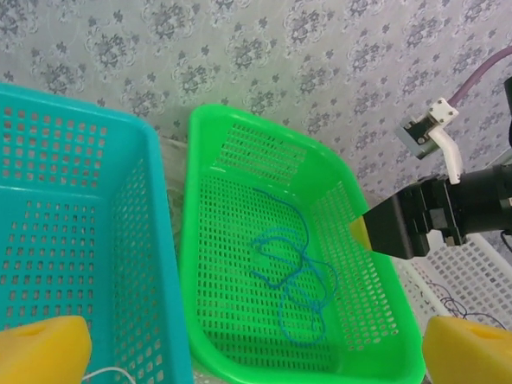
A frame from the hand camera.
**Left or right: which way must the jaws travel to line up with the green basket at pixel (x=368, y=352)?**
Right

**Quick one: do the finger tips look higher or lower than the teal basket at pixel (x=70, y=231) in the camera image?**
Lower

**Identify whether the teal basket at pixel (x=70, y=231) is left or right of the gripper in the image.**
Left

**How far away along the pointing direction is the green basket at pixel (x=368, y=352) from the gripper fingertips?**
21 centimetres

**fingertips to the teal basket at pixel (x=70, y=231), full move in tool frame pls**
Left: 19 centimetres, down: 10 centimetres, forward: 24 centimetres

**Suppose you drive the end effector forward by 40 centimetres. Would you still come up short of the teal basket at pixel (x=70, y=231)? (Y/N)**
N

